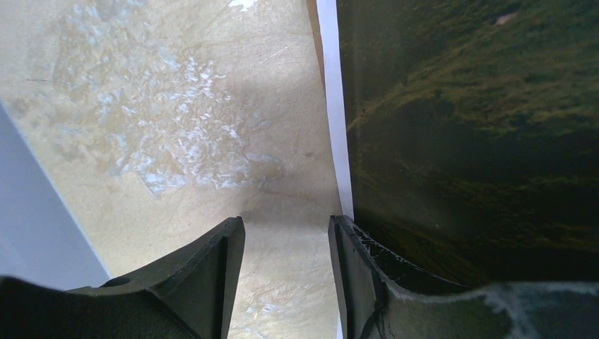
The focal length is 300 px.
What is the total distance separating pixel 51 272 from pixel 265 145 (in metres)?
0.16

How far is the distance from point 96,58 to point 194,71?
1.80 inches

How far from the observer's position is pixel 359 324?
94mm

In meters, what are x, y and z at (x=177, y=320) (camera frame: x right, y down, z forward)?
(-0.030, 0.035, 0.070)

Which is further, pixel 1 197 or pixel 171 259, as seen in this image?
pixel 1 197

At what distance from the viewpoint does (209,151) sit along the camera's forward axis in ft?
0.47

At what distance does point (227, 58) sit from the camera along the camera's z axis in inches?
5.10

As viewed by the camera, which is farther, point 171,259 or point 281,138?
point 281,138

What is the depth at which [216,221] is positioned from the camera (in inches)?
6.21

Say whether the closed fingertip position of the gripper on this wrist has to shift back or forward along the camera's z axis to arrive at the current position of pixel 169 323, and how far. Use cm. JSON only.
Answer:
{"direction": "back", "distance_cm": 8.1}

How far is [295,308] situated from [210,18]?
153 millimetres

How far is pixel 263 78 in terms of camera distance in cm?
13.1

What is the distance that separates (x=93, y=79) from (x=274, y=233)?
11.2cm

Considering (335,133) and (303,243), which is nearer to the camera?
(335,133)

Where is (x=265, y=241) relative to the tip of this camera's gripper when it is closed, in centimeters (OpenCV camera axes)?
(-1.3, 1.1, 1.1)

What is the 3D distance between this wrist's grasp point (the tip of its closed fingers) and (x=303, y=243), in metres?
0.02

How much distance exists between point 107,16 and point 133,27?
0.01 metres

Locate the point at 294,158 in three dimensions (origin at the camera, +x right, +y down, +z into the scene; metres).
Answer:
(-0.004, -0.006, 0.142)

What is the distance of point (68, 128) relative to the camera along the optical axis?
14.8 cm

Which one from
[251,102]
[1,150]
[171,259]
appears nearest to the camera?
[171,259]

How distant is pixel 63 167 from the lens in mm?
155

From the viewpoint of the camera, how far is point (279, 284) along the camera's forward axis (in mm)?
168

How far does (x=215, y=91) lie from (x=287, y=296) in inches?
4.54

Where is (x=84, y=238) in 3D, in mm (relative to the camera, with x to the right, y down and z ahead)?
(-124, 37, 170)

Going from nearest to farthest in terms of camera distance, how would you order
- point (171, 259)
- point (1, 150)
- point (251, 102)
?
1. point (171, 259)
2. point (251, 102)
3. point (1, 150)

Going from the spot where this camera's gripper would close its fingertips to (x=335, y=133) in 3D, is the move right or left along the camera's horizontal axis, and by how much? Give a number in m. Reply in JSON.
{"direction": "right", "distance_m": 0.022}

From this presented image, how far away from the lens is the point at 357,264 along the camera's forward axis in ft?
0.32
